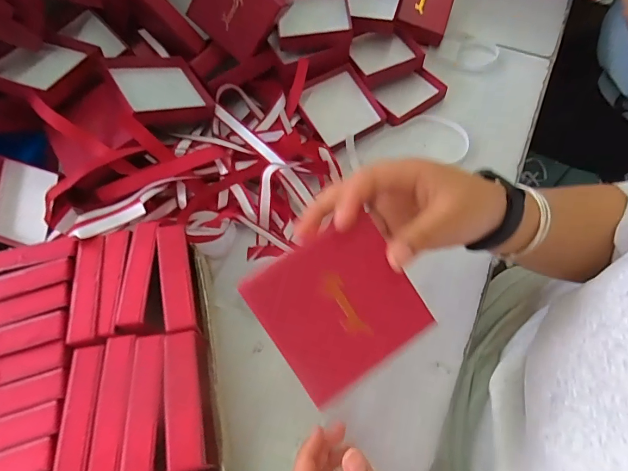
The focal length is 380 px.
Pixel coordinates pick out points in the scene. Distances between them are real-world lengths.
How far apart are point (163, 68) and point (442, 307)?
0.433 metres

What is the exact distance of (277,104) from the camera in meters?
0.476

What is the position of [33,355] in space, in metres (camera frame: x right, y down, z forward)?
(-0.202, 0.088, 0.292)

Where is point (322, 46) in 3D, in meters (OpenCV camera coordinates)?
(0.012, -0.232, 0.469)

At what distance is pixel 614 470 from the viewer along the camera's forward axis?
19.6cm

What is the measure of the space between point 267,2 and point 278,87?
91 mm

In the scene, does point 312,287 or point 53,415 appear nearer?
point 312,287

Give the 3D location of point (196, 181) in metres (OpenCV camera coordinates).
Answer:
(-0.129, -0.059, 0.431)

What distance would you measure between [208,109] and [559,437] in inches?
17.85

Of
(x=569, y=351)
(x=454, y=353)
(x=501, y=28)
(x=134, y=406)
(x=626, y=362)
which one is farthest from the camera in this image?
(x=501, y=28)

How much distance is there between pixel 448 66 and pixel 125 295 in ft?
1.652

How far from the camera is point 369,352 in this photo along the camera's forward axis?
22.8 cm

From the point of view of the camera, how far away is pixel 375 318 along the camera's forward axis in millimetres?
228

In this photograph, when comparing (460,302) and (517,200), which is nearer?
(517,200)

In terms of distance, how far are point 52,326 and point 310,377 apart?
0.683 ft

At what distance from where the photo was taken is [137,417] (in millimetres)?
268

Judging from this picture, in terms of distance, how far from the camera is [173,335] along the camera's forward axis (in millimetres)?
289

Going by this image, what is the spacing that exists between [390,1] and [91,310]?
51.7cm

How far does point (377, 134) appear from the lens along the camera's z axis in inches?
19.11

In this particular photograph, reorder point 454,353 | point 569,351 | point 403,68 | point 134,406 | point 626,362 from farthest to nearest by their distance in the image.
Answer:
point 403,68, point 454,353, point 134,406, point 569,351, point 626,362

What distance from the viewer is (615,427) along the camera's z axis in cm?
20.6

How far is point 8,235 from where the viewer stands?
46.4 centimetres

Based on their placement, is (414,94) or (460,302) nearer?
(460,302)
